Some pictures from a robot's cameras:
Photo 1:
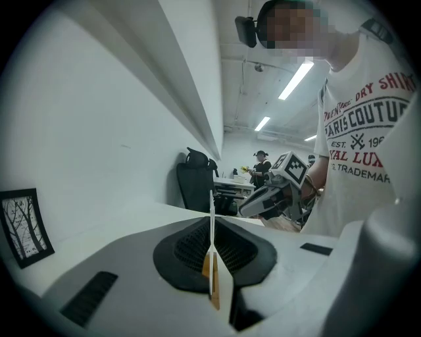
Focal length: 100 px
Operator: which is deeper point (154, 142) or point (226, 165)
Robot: point (226, 165)
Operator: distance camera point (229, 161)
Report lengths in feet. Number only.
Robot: 14.8
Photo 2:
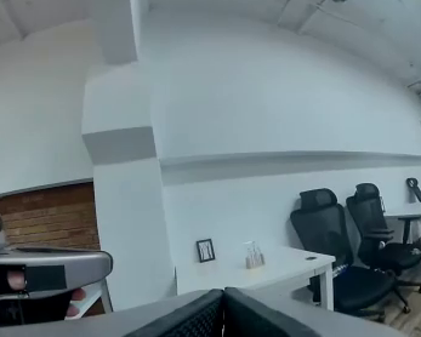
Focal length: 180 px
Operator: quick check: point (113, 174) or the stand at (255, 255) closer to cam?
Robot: stand at (255, 255)
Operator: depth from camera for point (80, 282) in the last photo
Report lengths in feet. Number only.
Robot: 0.4
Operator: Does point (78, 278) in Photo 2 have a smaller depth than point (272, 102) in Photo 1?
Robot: yes
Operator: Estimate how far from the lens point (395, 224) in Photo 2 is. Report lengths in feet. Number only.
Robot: 4.2
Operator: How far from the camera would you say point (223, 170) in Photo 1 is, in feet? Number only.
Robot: 14.8
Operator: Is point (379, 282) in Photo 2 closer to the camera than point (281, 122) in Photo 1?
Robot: yes
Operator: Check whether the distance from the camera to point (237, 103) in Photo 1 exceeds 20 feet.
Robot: no
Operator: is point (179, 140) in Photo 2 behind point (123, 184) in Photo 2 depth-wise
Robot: yes
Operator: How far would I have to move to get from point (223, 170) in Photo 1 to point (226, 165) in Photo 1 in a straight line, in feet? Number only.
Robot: 0.9
